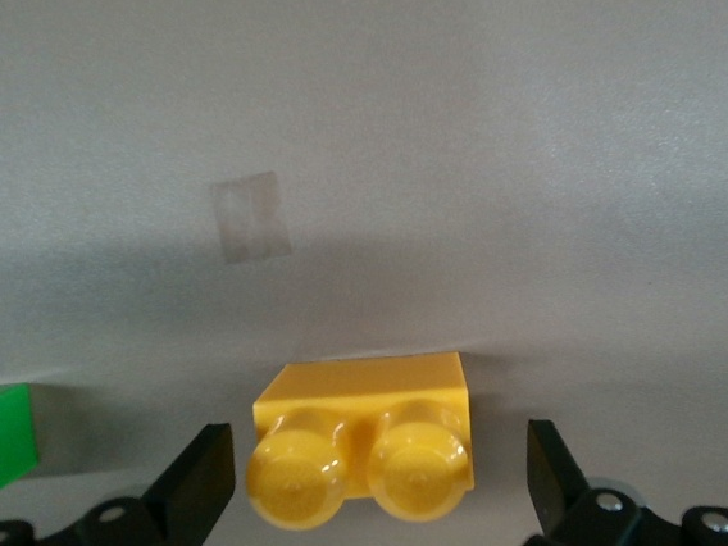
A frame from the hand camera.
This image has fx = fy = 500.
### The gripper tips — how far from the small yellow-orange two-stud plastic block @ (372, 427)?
About 1.0 in from the small yellow-orange two-stud plastic block @ (372, 427).

